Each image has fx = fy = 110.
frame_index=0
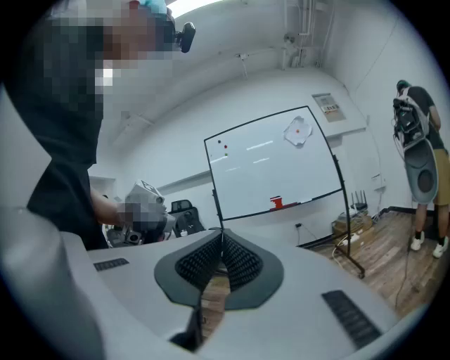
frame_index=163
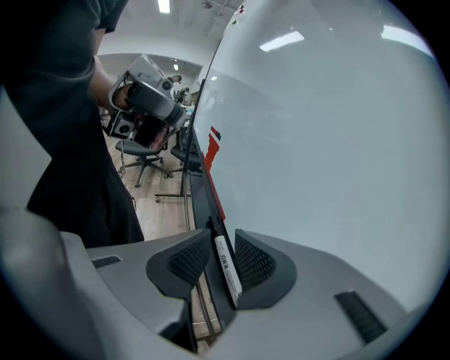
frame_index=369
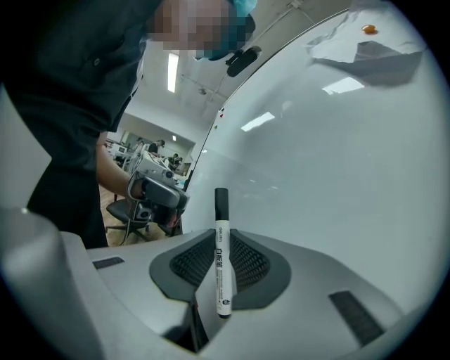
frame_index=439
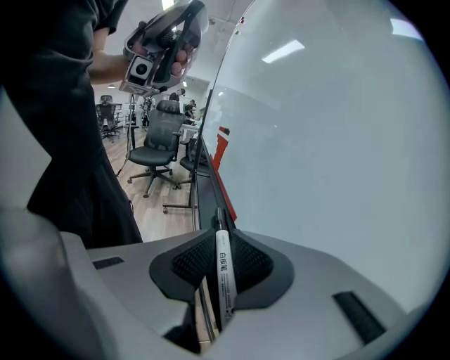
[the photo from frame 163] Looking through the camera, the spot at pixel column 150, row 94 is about 0.09 metres away.
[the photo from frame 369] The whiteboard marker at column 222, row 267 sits 0.09 metres from the camera.
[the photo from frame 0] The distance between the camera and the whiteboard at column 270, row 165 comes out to 0.93 metres.
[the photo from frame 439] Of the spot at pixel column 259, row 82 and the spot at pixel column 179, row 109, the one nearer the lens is the spot at pixel column 259, row 82.
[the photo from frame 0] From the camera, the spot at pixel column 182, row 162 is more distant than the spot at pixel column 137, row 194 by 1.56 metres.
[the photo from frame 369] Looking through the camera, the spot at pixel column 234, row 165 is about 0.25 metres away.
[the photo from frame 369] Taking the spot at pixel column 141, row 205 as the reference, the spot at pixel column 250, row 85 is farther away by 0.18 metres.
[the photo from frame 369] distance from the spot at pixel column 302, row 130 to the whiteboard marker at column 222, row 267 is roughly 0.19 metres
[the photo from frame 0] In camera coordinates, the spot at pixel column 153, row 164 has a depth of 2.00 metres.
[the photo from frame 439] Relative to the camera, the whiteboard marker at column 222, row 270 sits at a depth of 0.09 metres.
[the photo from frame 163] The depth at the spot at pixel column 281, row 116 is 0.10 metres.
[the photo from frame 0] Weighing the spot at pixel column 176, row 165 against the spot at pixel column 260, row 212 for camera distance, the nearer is the spot at pixel column 260, row 212.
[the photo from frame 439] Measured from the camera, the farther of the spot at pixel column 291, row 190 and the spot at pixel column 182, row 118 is the spot at pixel column 182, row 118.
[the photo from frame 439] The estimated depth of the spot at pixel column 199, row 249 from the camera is 0.08 metres.
